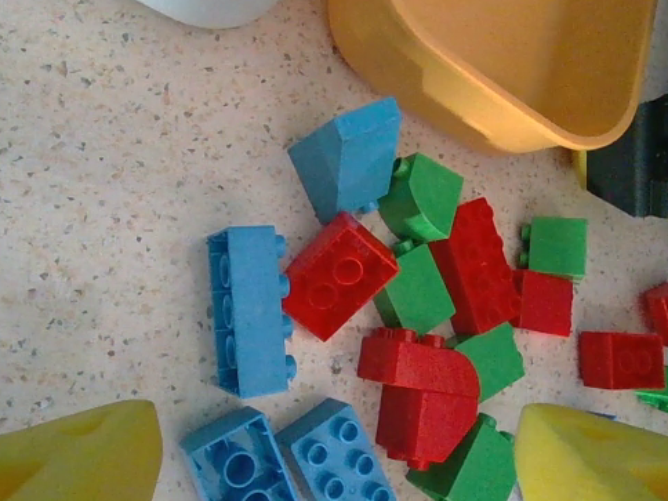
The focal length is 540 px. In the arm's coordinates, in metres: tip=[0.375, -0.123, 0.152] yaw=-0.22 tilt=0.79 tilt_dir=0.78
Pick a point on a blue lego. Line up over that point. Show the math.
Blue lego: at (233, 457)
Going straight down, the gripper lands at: (171, 370)
Error right in the picture: about 0.020 m
Error up in the picture: about -0.030 m
Picture right, in the arm's axes = (cos(yaw), sin(yaw)) = (cos(-0.22), sin(-0.22)) = (0.976, -0.218)
Picture up, in the arm's axes = (-sin(yaw), cos(yaw)) = (0.218, 0.976)
Move = error right * picture right + error up * picture up = 0.020 * (0.976, -0.218) + (-0.030) * (0.218, 0.976) = (0.013, -0.034) m
Goal = tip + move = (0.375, -0.123) + (0.013, -0.034) = (0.388, -0.157) m
Length of the move = sqrt(0.013^2 + (-0.034)^2) = 0.036 m
Lined up before moving (within 0.02 m)? 0.036 >= 0.02, so no
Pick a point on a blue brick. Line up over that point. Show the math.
Blue brick: at (327, 447)
Going straight down, the gripper lands at: (171, 370)
Error right in the picture: about 0.059 m
Error up in the picture: about -0.030 m
Picture right, in the arm's axes = (cos(yaw), sin(yaw)) = (cos(-0.22), sin(-0.22)) = (0.976, -0.218)
Picture up, in the arm's axes = (-sin(yaw), cos(yaw)) = (0.218, 0.976)
Move = error right * picture right + error up * picture up = 0.059 * (0.976, -0.218) + (-0.030) * (0.218, 0.976) = (0.051, -0.042) m
Goal = tip + move = (0.375, -0.123) + (0.051, -0.042) = (0.426, -0.165) m
Length of the move = sqrt(0.051^2 + (-0.042)^2) = 0.066 m
Lined up before moving (within 0.02 m)? 0.066 >= 0.02, so no
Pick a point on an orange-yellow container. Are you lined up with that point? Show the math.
Orange-yellow container: at (500, 15)
Going straight down, the gripper lands at: (171, 370)
Error right in the picture: about 0.178 m
Error up in the picture: about 0.202 m
Picture right, in the arm's axes = (cos(yaw), sin(yaw)) = (cos(-0.22), sin(-0.22)) = (0.976, -0.218)
Picture up, in the arm's axes = (-sin(yaw), cos(yaw)) = (0.218, 0.976)
Move = error right * picture right + error up * picture up = 0.178 * (0.976, -0.218) + 0.202 * (0.218, 0.976) = (0.218, 0.158) m
Goal = tip + move = (0.375, -0.123) + (0.218, 0.158) = (0.593, 0.035) m
Length of the move = sqrt(0.218^2 + 0.158^2) = 0.269 m
Lined up (within 0.02 m)? 0.269 >= 0.02, so no
